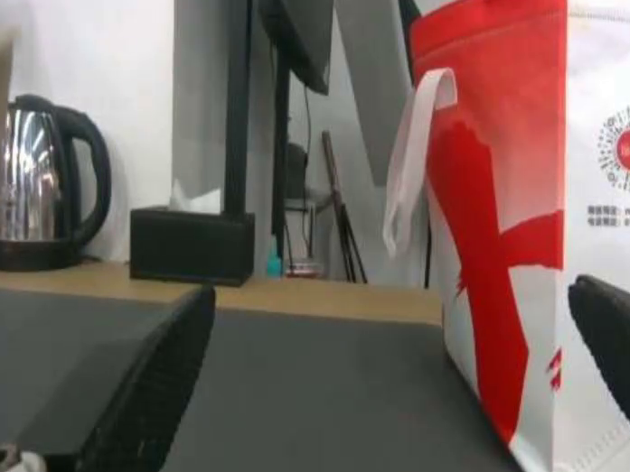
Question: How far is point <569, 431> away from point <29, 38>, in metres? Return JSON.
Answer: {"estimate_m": 1.058}

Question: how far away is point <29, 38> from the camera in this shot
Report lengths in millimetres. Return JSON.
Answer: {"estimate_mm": 935}

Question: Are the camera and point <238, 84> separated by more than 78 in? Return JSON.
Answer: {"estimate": false}

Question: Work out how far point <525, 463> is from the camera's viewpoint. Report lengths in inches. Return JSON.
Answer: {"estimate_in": 12.2}

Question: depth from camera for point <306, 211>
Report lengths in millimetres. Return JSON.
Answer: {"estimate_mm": 2172}

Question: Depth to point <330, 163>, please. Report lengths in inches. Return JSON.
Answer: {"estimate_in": 119.1}

